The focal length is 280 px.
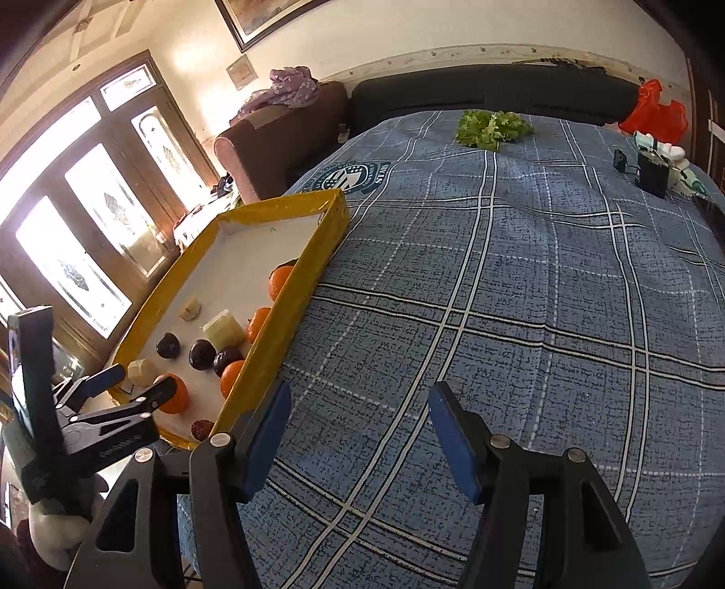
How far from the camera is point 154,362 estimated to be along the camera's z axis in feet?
0.88

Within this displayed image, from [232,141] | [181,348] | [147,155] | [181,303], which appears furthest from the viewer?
[147,155]

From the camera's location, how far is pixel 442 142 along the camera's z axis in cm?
40.6

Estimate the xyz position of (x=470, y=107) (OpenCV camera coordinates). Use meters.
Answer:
(0.561, -1.028, 1.030)

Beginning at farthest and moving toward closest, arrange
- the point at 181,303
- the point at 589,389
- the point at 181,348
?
1. the point at 181,303
2. the point at 181,348
3. the point at 589,389

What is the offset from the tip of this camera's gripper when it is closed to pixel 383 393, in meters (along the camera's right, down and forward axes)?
(0.015, 0.017, 0.049)

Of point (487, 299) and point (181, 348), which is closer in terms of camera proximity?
point (487, 299)

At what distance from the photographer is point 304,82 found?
105.9 centimetres

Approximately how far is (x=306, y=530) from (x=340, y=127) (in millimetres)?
1811

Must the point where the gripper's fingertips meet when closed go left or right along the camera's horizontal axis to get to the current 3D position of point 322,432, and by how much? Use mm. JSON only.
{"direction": "left", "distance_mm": 25}

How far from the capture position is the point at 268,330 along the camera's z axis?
0.20 m

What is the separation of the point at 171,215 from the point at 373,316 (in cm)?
322.7

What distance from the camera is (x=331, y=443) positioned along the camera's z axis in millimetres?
164

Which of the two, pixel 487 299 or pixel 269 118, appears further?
pixel 269 118

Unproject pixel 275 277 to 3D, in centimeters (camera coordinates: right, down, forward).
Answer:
(-7.4, -3.2, 24.2)

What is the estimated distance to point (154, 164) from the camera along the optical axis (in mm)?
2062

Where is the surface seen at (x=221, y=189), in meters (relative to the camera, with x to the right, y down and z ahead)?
(-1.261, -1.132, 2.157)

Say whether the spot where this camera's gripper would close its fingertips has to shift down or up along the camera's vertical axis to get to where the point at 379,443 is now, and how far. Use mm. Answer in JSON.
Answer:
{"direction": "down", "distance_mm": 43}

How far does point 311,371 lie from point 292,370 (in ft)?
0.06

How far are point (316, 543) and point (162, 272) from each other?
3.25 meters

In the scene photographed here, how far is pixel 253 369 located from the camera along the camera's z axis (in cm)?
18.3

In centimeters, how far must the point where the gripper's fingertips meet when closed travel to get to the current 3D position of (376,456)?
5.5

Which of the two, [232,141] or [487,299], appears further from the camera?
[232,141]

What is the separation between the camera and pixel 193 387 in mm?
225

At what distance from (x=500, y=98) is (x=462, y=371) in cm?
142.9

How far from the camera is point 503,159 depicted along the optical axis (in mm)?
297

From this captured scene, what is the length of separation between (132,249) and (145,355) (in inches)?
115.08
